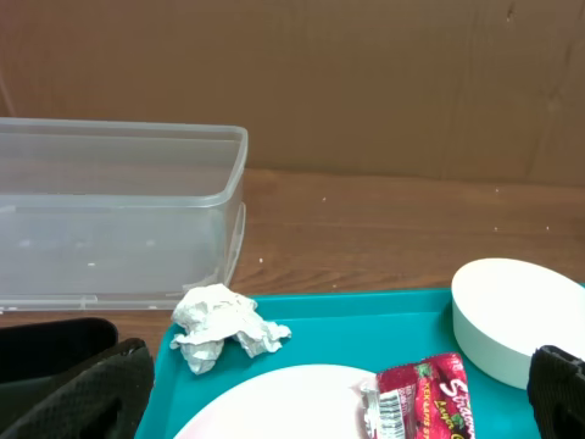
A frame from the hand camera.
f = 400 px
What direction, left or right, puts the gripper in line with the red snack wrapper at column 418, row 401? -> right
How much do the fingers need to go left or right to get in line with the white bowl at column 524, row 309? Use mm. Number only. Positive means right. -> 163
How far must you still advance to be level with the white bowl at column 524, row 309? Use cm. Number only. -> 21.1
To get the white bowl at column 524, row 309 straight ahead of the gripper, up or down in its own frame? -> down
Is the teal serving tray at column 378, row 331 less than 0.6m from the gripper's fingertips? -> Yes
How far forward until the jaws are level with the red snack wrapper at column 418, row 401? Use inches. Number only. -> 3.6
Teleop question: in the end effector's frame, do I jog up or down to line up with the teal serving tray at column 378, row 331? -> down
